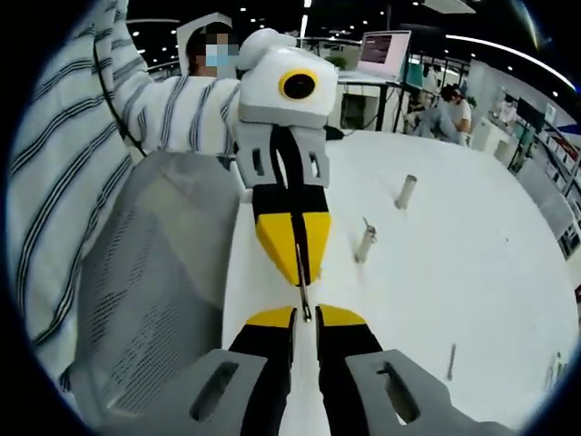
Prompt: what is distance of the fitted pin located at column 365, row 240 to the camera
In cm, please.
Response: 21.6

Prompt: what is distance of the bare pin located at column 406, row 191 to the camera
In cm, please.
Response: 28.8

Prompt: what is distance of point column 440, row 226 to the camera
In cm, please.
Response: 28.5

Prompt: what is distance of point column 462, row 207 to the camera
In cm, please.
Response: 31.9

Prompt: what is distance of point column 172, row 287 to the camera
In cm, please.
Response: 18.7

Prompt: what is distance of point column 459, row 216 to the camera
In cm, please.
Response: 30.1

